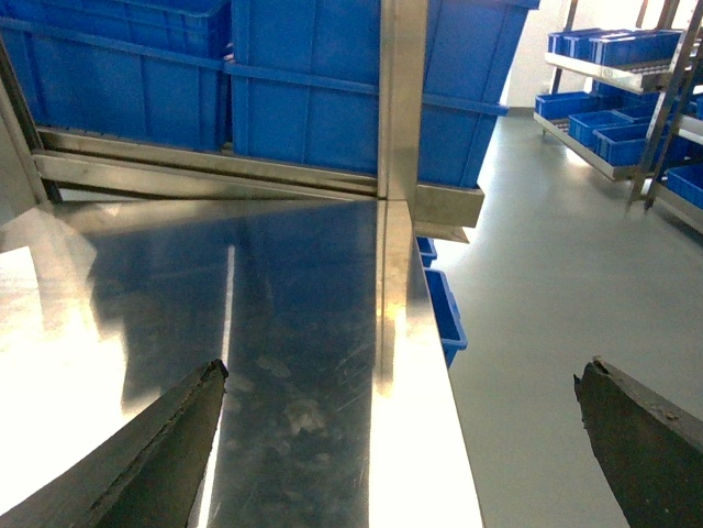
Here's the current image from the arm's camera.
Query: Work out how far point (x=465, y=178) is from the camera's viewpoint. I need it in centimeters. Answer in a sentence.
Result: Relative to the camera, point (x=465, y=178) sits at a depth of 80.5 cm.
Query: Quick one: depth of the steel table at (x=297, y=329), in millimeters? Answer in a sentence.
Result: The camera is separated from the steel table at (x=297, y=329) by 439 mm.
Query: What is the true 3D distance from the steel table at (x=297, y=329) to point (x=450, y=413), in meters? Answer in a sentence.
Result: The Euclidean distance from the steel table at (x=297, y=329) to point (x=450, y=413) measures 0.171 m.
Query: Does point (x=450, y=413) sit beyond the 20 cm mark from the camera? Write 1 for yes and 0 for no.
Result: 1
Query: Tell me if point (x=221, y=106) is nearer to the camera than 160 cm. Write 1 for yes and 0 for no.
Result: 1
